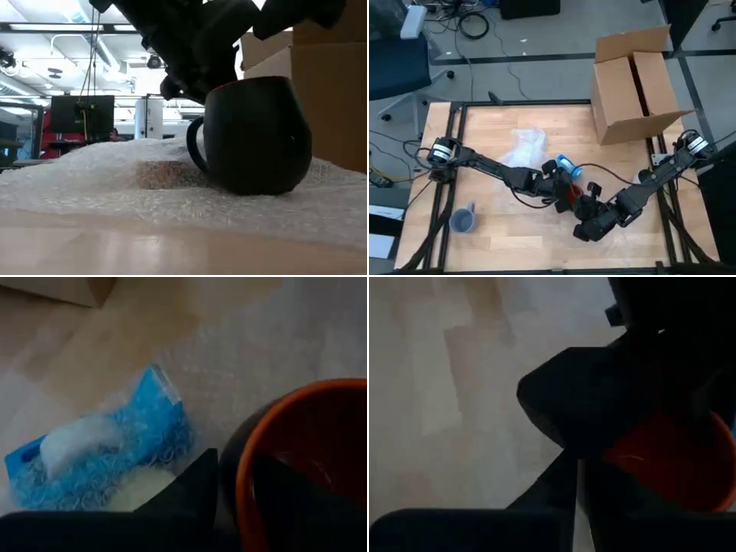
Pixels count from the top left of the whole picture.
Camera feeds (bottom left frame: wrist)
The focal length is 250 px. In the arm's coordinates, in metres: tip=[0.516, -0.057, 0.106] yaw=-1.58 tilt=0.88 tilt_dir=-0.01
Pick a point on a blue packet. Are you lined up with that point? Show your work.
Blue packet: at (109, 453)
Going straight down, the gripper lands at: (233, 460)
Gap right in the image ≈ -0.074 m
Gap up in the image ≈ 0.021 m
Image right, in the arm's axes = (cos(yaw), sin(yaw)) = (cos(-1.58), sin(-1.58)) = (-0.009, -1.000)
Image up, in the arm's axes = (-sin(yaw), cos(yaw)) = (1.000, -0.009)
Move = gap right × image right + gap up × image up = -0.074 × (-0.009, -1.000) + 0.021 × (1.000, -0.009) = (0.022, 0.074) m
Target = tip + move = (0.516, -0.057) + (0.022, 0.074) = (0.538, 0.017) m
Distance to move = √(0.022² + 0.074²) = 0.077 m
Lined up (within 0.02 m)? 0.077 ≥ 0.02, so no
